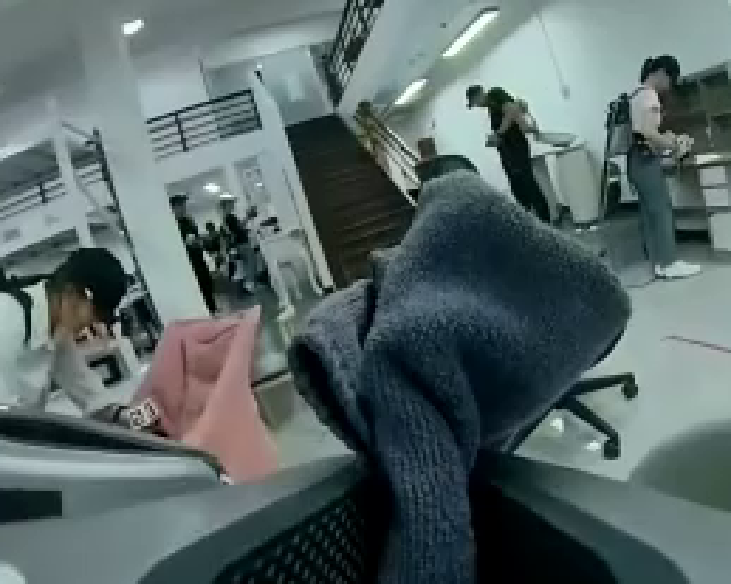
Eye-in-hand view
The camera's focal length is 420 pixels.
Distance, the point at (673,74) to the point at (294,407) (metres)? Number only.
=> 3.27
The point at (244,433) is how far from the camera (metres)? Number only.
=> 1.38
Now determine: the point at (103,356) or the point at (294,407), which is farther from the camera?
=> point at (294,407)
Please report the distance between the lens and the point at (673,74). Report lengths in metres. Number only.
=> 2.12
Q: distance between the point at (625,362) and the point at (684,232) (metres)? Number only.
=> 1.91
